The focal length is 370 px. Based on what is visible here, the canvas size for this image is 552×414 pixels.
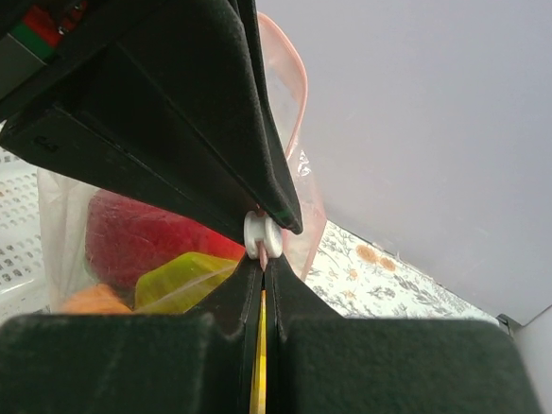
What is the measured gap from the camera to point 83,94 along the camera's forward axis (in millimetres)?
78

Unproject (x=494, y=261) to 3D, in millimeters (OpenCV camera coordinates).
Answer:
(364, 90, 621)

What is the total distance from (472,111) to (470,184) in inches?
4.53

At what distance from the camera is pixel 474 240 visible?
61.7cm

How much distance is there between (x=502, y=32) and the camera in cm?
47.7

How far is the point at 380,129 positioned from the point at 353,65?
0.106 metres

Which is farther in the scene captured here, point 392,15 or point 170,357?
point 392,15

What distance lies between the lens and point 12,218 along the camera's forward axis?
15.69 inches

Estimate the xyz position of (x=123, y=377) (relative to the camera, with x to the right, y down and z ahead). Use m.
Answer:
(-0.013, 0.014, 0.030)

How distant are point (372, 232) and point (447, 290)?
15.8 centimetres

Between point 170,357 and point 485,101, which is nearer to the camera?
point 170,357

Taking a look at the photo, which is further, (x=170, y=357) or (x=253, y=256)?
(x=253, y=256)

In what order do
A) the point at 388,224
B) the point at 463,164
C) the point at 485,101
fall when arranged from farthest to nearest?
1. the point at 388,224
2. the point at 463,164
3. the point at 485,101

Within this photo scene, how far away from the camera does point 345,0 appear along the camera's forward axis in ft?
1.708

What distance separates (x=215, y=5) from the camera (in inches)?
2.47

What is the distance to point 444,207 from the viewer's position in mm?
609

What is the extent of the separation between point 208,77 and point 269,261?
6.6 cm

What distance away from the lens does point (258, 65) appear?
0.377ft

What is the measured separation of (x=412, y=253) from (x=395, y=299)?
127 mm

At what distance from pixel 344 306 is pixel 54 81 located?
491 millimetres

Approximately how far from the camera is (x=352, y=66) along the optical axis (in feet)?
1.832

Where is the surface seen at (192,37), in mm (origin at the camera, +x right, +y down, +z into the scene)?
(-15, -30, 65)

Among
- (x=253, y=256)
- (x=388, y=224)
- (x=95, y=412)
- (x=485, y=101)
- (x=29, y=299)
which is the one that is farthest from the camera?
(x=388, y=224)
